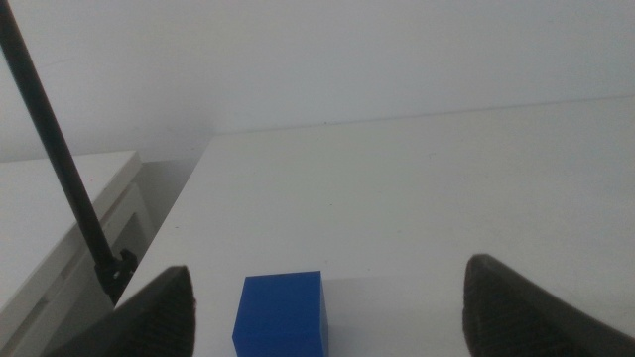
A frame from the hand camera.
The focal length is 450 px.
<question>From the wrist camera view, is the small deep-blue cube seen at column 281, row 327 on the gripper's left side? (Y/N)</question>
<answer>Y</answer>
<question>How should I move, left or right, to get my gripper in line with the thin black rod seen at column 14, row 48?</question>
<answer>left</answer>
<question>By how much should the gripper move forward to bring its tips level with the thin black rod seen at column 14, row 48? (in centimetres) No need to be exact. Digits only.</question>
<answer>29</answer>
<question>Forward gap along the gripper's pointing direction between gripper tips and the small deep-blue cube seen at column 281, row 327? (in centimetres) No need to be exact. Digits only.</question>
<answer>11</answer>
